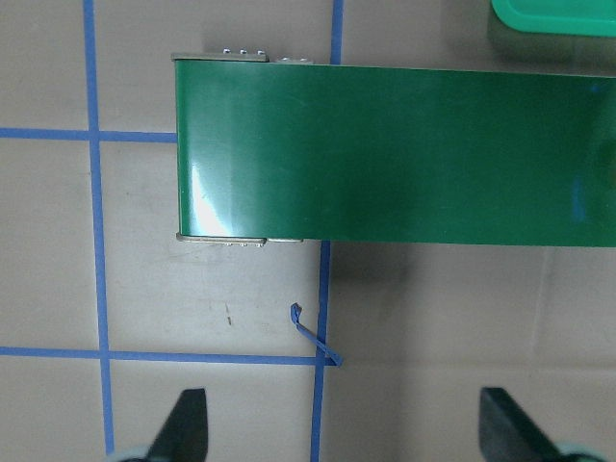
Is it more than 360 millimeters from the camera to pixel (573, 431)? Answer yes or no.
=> yes
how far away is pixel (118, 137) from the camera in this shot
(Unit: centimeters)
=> 45.2
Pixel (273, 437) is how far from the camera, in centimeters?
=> 51.9
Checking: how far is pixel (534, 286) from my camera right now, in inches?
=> 19.3
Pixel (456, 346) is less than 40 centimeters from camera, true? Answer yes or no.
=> no
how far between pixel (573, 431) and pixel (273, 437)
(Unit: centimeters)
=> 35.4
